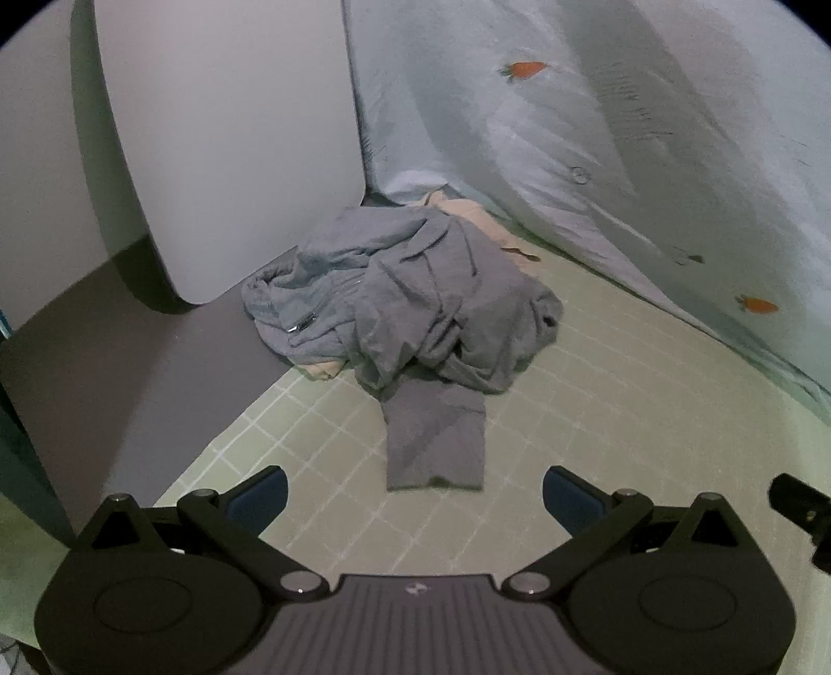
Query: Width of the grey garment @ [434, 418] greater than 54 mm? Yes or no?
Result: Yes.
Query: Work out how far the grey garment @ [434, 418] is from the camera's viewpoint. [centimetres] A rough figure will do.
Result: It's roughly 37 cm from the lens.
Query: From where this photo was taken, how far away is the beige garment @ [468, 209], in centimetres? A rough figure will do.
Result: About 56 cm from the camera.
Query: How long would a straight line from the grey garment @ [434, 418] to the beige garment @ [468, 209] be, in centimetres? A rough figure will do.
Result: Roughly 36 cm in a straight line.
